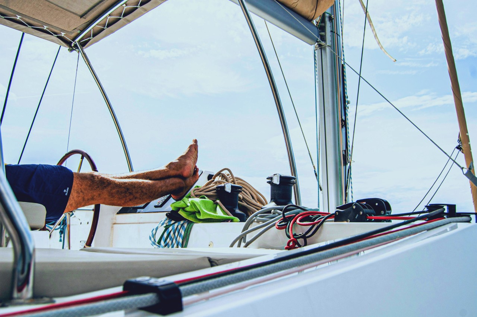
Tell me how far into the scene the black cord seen at column 316, row 250 sits, measured from the camera. In metres, please. Roughly is fine.
roughly 2.0 m
depth of the green towel seen at column 201, row 210
In metres, please. Roughly is fine.
roughly 3.9 m
The red rope seen at column 389, row 218 vs the blue and white striped rope seen at column 168, row 234, which is nearer the lens?
the red rope
